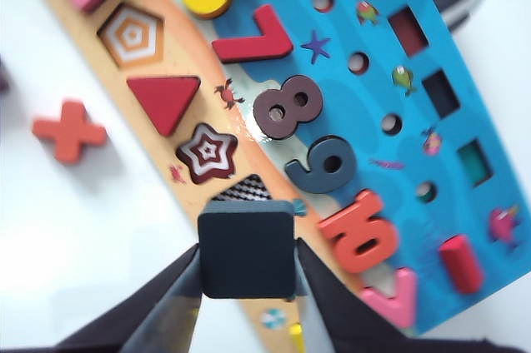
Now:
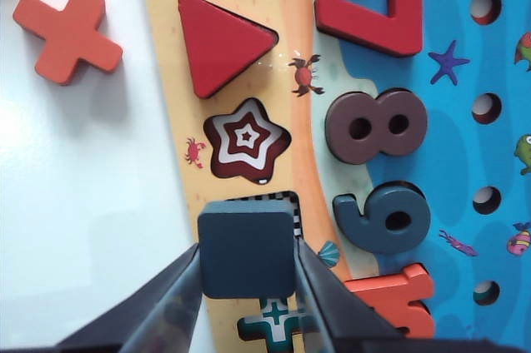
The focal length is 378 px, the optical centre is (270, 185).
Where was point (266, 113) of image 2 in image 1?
[214, 129]
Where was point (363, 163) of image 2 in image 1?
[292, 135]
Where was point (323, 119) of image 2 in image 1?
[253, 117]
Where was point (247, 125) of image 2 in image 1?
[205, 142]
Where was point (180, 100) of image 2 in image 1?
[154, 144]
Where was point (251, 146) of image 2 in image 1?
[214, 156]
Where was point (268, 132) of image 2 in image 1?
[221, 141]
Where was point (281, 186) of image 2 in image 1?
[244, 173]
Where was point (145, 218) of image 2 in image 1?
[162, 233]
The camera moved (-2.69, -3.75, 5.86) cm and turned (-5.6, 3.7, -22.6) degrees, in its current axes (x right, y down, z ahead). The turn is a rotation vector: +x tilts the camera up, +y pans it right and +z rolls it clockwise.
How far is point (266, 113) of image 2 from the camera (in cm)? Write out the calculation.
In image 1: (214, 129)
Lens distortion: small
Without the rotation = (214, 129) rotated by (5.6, -3.7, 22.6) degrees = (222, 68)
Shift in y = 68 - 113 = -45 px
Pixels from centre = 68 - 185 = -117 px
Depth = (focal length * move down - pixels from centre * move ahead) / shift = (378 * (-3.75) - (-117) * 5.86) / (-45) = (-1417.5 - (-685.62)) / (-45) = -731.88 / (-45) = 16.3 cm
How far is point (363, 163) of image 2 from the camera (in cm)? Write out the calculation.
In image 1: (292, 135)
Lens distortion: small
Without the rotation = (292, 135) rotated by (5.6, -3.7, 22.6) degrees = (293, 106)
Shift in x = 293 - 363 = -70 px
Pixels from centre = 293 - 270 = 23 px
Depth = (focal length * move right - pixels from centre * move ahead) / shift = (378 * (-2.69) - 23 * 5.86) / (-70) = (-1016.82 - 134.78) / (-70) = -1151.6 / (-70) = 16.5 cm
